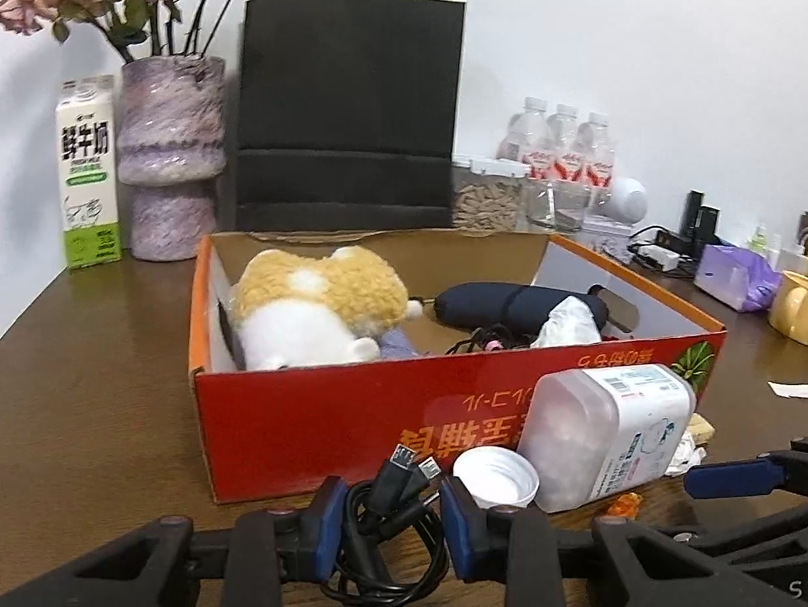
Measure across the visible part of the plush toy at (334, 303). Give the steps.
Actual size ≈ 10.5 cm
Edges: (230, 312), (408, 297)
Size in pixels = √((408 - 230)² + (312 - 297)²) = 179 px
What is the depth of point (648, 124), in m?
0.72
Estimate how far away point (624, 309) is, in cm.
37.9
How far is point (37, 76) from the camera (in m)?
0.45
